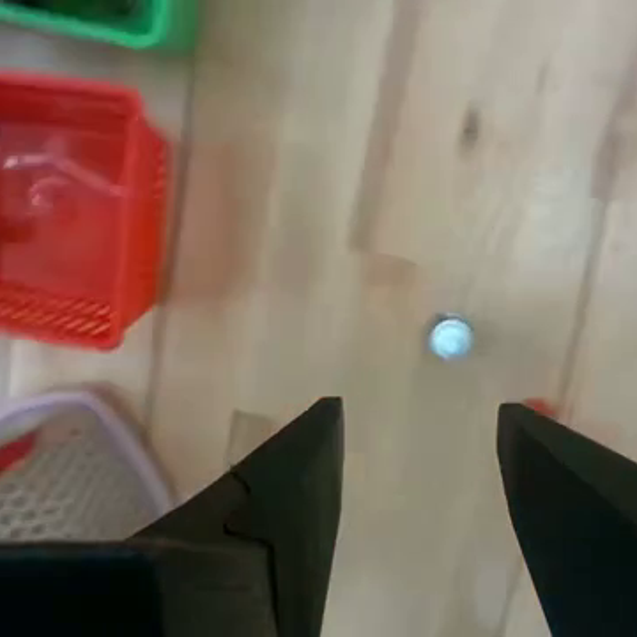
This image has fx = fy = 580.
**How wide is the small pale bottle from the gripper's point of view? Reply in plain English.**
I'd estimate 21 millimetres.

